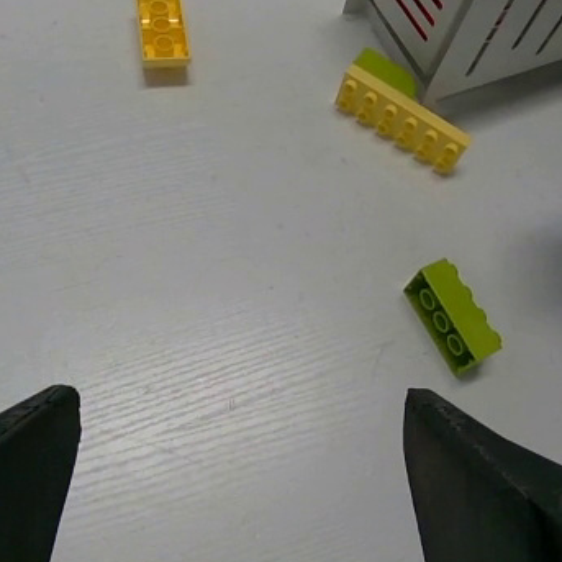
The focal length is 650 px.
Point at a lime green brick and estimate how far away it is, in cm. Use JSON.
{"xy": [377, 64], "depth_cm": 43.4}
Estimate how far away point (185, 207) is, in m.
0.412
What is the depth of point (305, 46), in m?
0.473
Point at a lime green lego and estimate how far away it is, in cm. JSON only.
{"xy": [461, 331], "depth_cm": 37.2}
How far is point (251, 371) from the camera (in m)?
0.379
